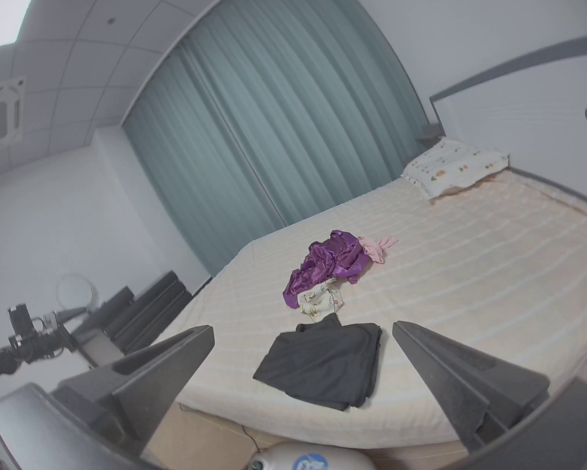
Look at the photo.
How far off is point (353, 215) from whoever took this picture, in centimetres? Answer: Approximately 118.9 cm.
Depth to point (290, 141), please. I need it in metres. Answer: Approximately 1.753 m.
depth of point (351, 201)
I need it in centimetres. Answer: Approximately 147.1 cm.
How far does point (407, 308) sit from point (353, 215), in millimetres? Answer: Approximately 822 mm.
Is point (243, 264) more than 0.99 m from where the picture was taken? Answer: Yes.
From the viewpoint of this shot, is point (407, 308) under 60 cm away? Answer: Yes.
